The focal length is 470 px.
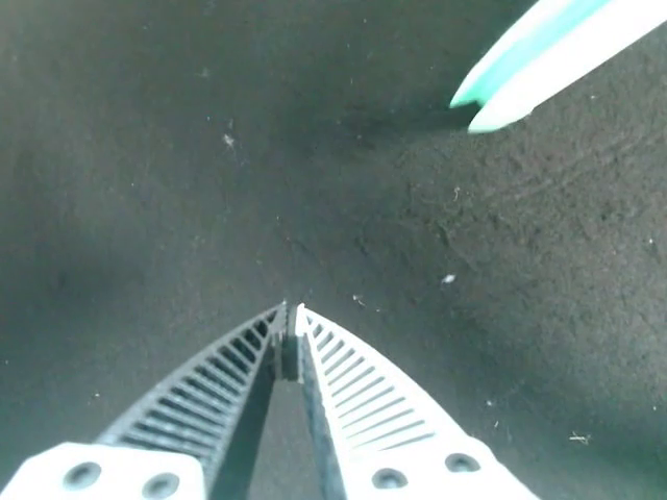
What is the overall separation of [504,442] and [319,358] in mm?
191

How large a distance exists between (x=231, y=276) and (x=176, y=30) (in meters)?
0.147

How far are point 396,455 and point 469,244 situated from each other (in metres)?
0.197

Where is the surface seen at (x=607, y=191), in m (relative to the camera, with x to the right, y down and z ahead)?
(0.151, -0.027, 0.253)

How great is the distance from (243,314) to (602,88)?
9.07 inches

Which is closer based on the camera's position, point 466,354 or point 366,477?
point 366,477

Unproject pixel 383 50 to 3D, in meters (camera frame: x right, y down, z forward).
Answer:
(0.034, -0.109, 0.269)

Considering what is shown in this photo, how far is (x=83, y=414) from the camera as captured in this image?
0.908ft

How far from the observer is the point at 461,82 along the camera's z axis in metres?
0.260

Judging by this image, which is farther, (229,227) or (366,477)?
(229,227)

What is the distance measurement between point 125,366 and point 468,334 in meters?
0.195

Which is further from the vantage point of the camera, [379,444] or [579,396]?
[579,396]

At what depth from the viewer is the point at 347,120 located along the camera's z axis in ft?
0.883

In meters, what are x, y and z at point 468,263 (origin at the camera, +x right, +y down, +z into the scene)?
(0.080, 0.011, 0.259)

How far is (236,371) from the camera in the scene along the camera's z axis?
0.107 meters

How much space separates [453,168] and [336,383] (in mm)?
186

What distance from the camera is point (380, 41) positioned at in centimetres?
26.9

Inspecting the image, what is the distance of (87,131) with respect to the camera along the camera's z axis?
0.281m

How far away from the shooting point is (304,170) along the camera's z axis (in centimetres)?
27.0

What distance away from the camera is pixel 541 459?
0.252m

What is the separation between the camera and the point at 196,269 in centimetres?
27.4
